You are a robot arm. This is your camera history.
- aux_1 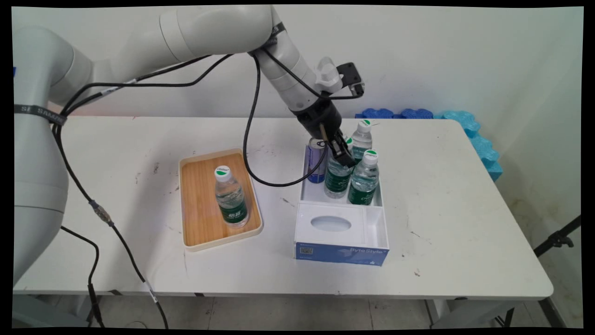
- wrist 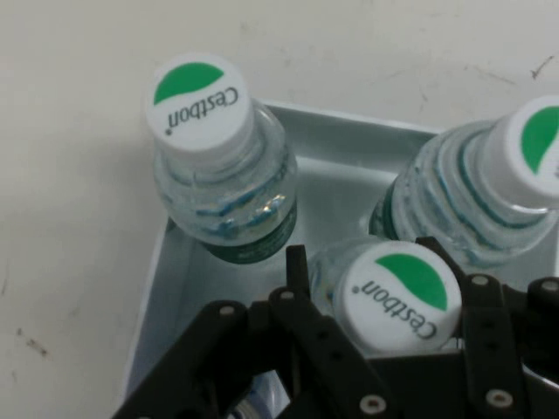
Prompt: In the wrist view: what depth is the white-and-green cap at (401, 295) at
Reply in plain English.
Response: About 0.15 metres from the camera.

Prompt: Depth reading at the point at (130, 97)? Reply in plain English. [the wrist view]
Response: It's roughly 0.36 metres from the lens.

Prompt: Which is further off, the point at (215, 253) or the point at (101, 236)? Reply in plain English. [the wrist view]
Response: The point at (101, 236) is further.

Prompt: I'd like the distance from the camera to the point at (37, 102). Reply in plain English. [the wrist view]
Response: Estimated at 0.36 metres.

